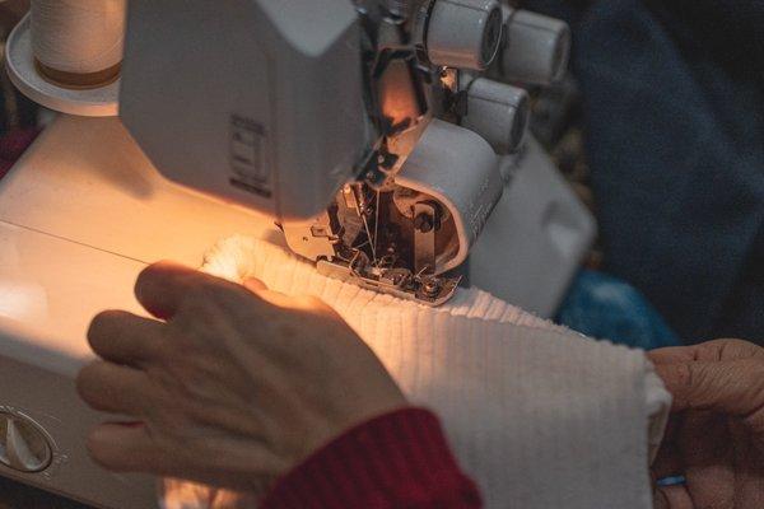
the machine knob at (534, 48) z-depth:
0.522 m
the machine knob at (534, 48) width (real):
0.024 m
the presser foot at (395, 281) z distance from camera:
0.474 m
